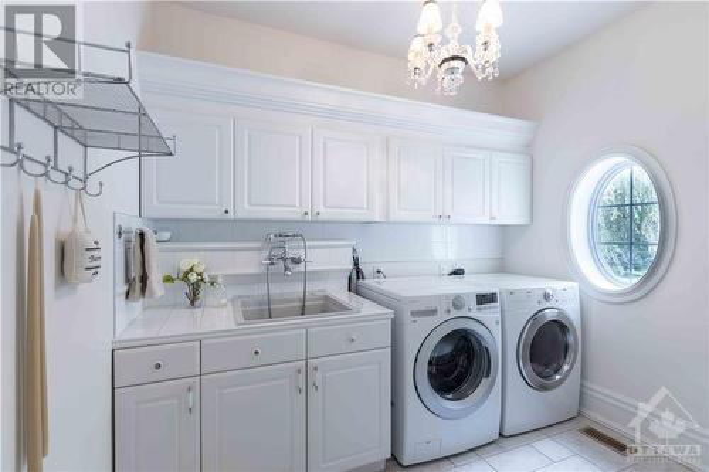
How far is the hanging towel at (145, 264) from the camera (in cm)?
152.5
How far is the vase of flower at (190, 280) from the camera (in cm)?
190.9
